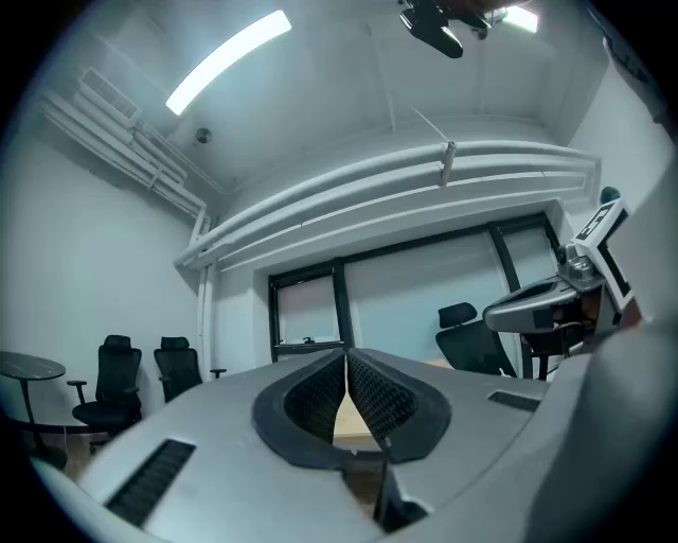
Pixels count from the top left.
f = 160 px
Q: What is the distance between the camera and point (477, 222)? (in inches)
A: 48.8 inches.
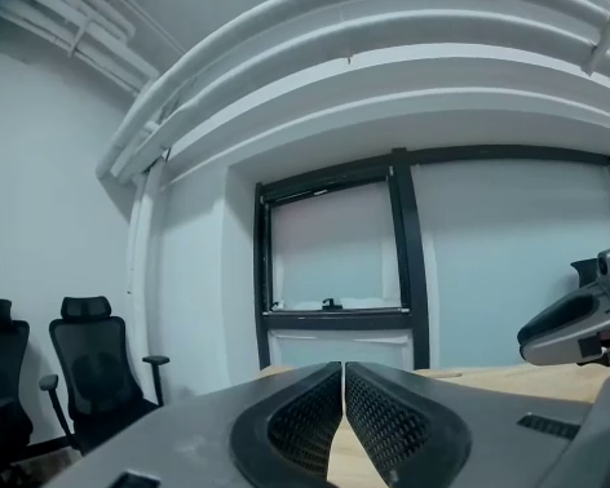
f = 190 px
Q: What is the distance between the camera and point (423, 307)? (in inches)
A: 28.6 inches.
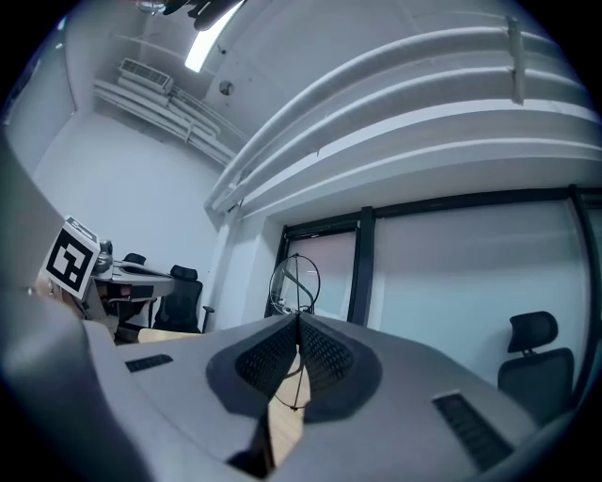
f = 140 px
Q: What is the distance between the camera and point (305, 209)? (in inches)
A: 45.3 inches.
